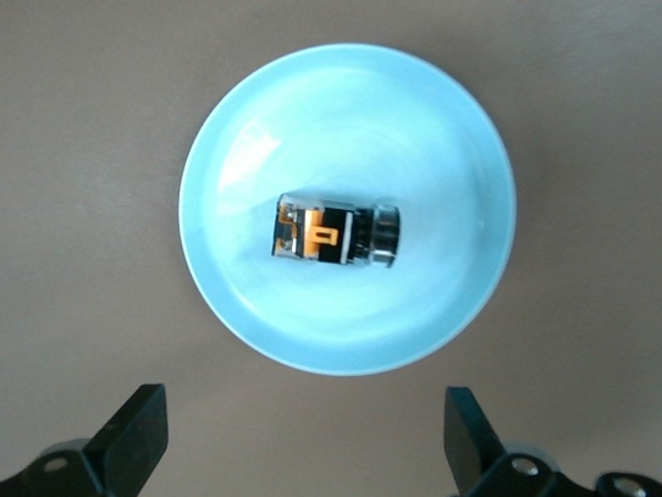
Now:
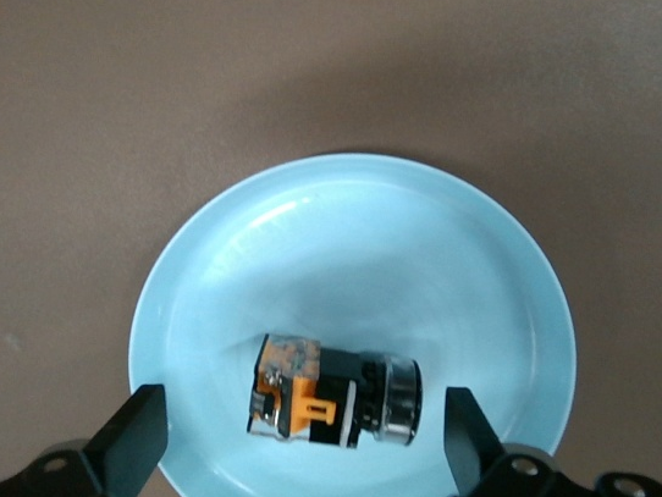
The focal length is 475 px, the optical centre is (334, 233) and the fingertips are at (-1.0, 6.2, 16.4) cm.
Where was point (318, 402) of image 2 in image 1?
[324, 229]
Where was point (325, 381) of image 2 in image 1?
[329, 213]
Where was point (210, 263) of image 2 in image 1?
[237, 139]
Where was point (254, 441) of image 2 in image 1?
[277, 262]
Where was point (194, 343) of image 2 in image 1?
[226, 205]
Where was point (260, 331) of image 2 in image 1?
[277, 193]
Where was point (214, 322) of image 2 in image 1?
[241, 188]
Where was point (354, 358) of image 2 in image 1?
[350, 205]
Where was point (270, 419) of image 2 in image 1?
[289, 244]
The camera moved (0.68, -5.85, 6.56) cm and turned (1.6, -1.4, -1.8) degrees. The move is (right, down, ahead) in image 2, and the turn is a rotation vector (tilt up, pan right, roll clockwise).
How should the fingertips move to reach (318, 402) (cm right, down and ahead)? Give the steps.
In image 1: (324, 229)
Lens distortion: small
Without the rotation = (324, 229) rotated by (-1.6, 1.4, 1.8) degrees = (336, 242)
Parallax in y = 242 - 402 = -160 px
Pixels from centre = 242 - 233 = 9 px
Depth = (focal length * move down - pixels from centre * move ahead) / parallax = (475 * (-5.85) - 9 * 6.56) / (-160) = (-2778.75 - 59.04) / (-160) = -2837.79 / (-160) = 17.7 cm
Right of the camera = (x - centre x) * depth / focal length = (318 - 334) * 17.7 / 475 = -0.6 cm
Down from the camera = (y - centre y) * depth / focal length = (402 - 233) * 17.7 / 475 = 6.3 cm
Offset = (right, down, depth) - fingertips = (-0.6, 6.3, 17.7) - (-1.0, 6.2, 16.4) = (0.4, 0.1, 1.3) cm
If I closed now, would that point be between the fingertips? maybe
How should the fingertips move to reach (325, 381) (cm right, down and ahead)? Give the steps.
In image 1: (329, 213)
Lens distortion: small
Without the rotation = (329, 213) rotated by (-1.6, 1.4, 1.8) degrees = (341, 226)
Parallax in y = 226 - 381 = -155 px
Pixels from centre = 226 - 233 = -7 px
Depth = (focal length * move down - pixels from centre * move ahead) / parallax = (475 * (-5.85) - (-7) * 6.56) / (-155) = (-2778.75 - (-45.92)) / (-155) = -2732.83 / (-155) = 17.6 cm
Right of the camera = (x - centre x) * depth / focal length = (325 - 334) * 17.6 / 475 = -0.3 cm
Down from the camera = (y - centre y) * depth / focal length = (381 - 233) * 17.6 / 475 = 5.5 cm
Offset = (right, down, depth) - fingertips = (-0.3, 5.5, 17.6) - (-1.0, 6.2, 16.4) = (0.7, -0.7, 1.2) cm
If I closed now, would that point be between the fingertips? maybe
